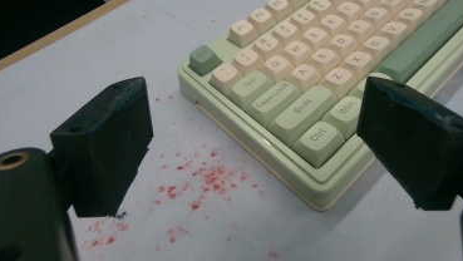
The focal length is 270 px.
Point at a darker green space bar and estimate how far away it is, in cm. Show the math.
Pixel: (415, 50)
Edge pixels: (428, 20), (447, 39)
Size in pixels = sqrt((447 - 428)^2 + (39 - 20)^2) = 27 px
Physical size: about 1.7 cm
Distance from the camera = focal length * physical size / size in pixels = 270 * 1.7 / 27 = 17.0 cm
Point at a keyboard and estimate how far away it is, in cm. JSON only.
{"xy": [390, 19], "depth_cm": 19.0}
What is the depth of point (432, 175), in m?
0.071
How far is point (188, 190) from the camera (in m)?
0.169
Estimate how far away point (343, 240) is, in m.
0.131
